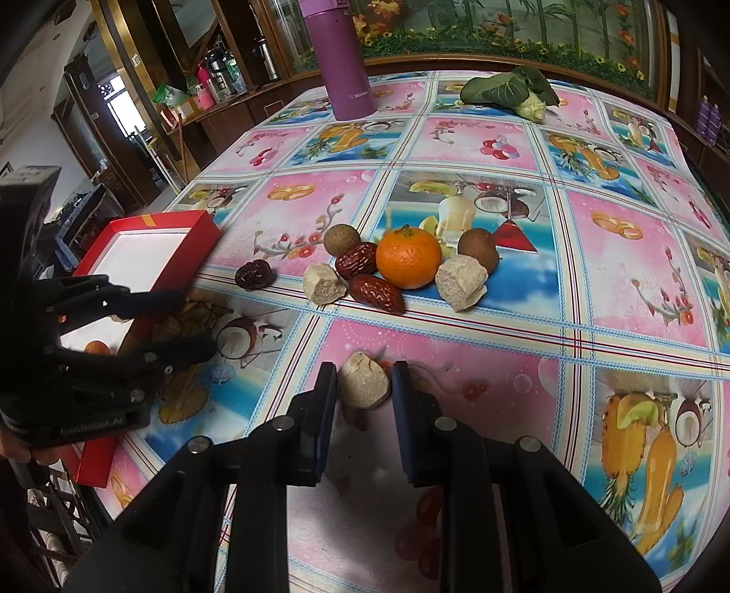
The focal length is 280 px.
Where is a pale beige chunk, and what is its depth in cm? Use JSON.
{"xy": [365, 380], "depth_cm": 11.7}
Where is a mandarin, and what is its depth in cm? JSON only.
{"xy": [408, 258], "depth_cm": 13.7}
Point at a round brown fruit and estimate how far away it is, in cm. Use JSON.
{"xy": [341, 240], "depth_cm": 16.7}
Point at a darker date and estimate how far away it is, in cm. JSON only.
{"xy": [254, 274], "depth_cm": 17.4}
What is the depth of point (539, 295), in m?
0.134
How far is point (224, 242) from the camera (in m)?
0.230
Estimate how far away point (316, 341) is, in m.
0.150
